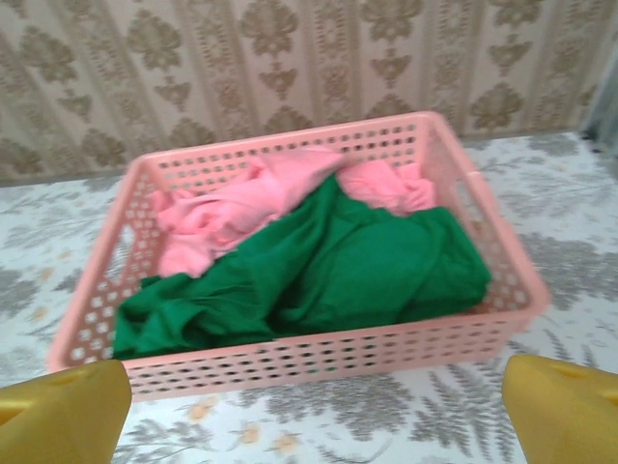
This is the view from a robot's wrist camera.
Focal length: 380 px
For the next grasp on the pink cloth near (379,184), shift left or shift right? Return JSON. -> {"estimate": "right"}
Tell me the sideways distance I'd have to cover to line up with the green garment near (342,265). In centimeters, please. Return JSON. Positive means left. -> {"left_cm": -2.8}
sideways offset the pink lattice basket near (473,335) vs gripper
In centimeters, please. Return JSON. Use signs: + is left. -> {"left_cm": -11.3}
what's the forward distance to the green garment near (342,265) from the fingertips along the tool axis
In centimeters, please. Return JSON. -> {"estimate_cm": 22.4}
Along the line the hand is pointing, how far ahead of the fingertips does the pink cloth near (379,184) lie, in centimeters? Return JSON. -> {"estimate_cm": 33.3}
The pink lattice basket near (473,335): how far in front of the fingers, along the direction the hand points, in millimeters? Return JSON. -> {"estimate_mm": 137}
